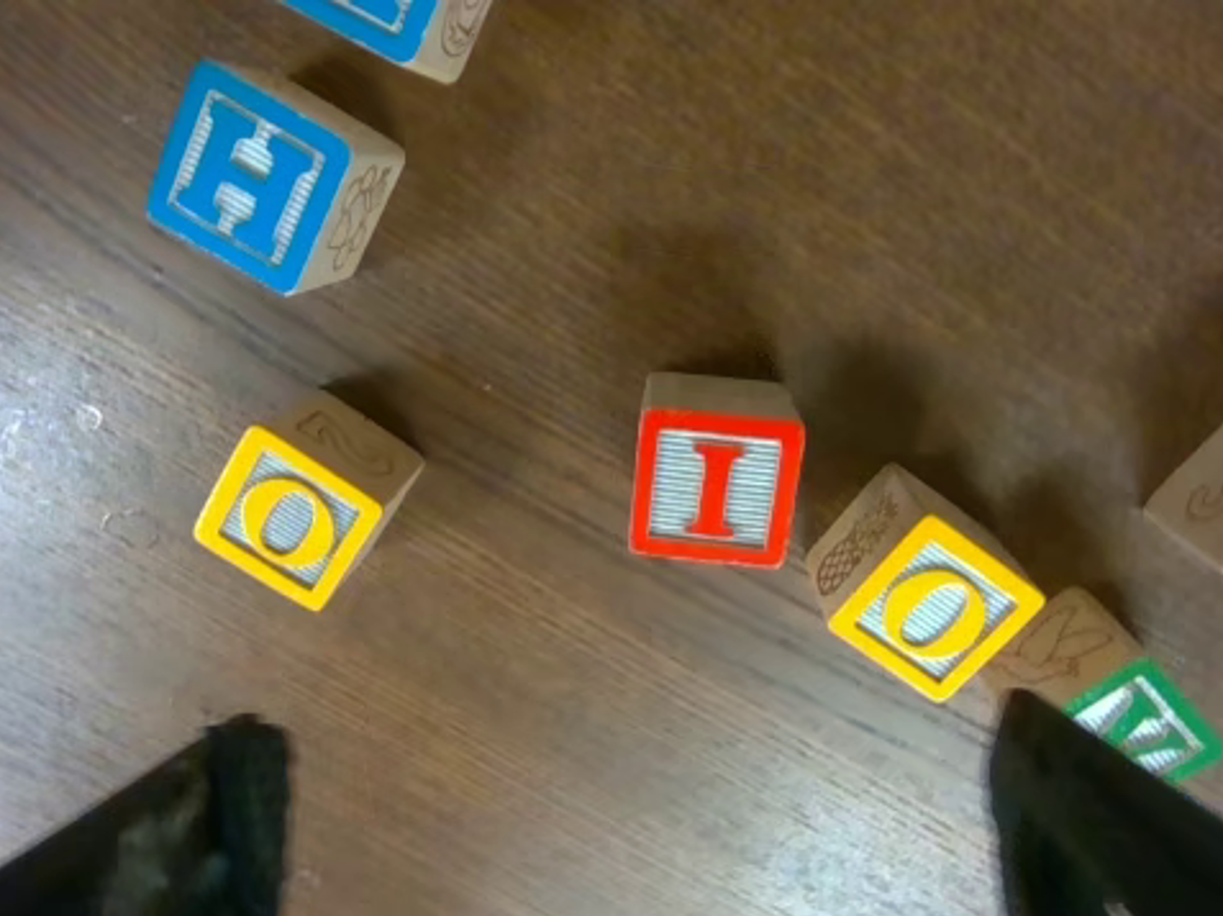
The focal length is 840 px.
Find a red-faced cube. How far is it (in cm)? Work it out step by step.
Location: (721, 427)
Endpoints: (636, 462), (795, 478)
Apparent size = sqrt((795 - 636)^2 + (478 - 462)^2) = 160 px
Physical size: about 2.9 cm
Distance from the camera = focal length * physical size / apparent size = 840 * 2.9 / 160 = 15.2 cm
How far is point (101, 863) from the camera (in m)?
0.063
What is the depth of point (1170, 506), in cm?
17.2
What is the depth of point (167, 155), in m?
0.144
